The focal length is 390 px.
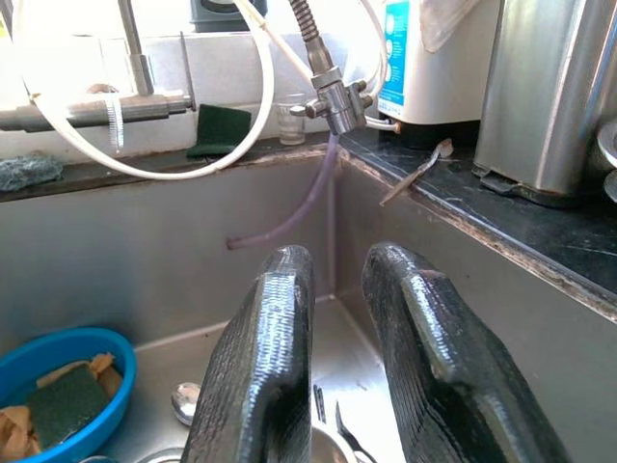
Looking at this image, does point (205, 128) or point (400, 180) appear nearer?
point (400, 180)

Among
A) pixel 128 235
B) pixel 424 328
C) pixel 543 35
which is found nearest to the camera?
pixel 424 328

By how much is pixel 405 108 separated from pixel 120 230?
34.7 cm

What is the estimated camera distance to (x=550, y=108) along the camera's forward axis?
0.917 feet

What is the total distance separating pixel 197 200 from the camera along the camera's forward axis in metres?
0.450

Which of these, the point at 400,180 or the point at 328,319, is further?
the point at 328,319

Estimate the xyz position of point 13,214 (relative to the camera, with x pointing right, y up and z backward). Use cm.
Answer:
(-30.3, 1.5, -39.0)

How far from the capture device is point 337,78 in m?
0.317

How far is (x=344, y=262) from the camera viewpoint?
510mm

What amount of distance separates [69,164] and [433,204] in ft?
1.248

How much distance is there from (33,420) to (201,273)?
0.222 m

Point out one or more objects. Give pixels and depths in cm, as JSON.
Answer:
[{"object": "fork", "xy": [347, 434], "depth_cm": 38.6}, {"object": "sponge", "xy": [58, 387], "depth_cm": 41.8}]

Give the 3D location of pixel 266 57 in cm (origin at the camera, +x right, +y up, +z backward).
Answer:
(-5.1, 20.1, -44.8)

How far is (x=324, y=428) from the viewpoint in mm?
372

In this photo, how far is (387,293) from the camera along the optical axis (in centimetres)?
8.3

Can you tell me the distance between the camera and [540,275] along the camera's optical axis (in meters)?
0.233

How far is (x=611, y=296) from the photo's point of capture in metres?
0.201

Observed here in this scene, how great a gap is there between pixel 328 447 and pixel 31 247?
36.9 cm
